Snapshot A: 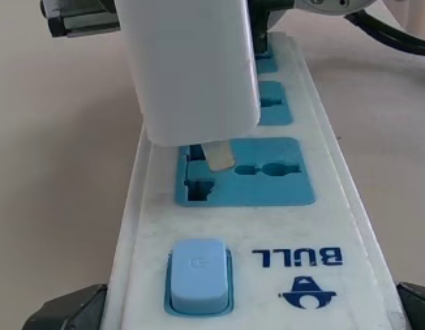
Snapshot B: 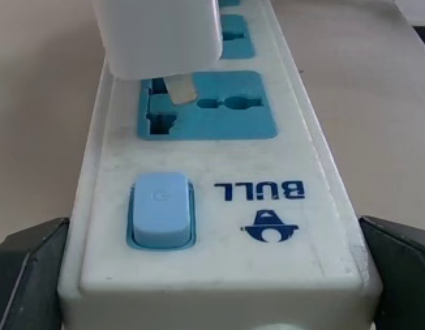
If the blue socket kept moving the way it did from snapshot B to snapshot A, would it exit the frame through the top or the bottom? the bottom
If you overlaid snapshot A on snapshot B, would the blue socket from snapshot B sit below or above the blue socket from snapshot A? above
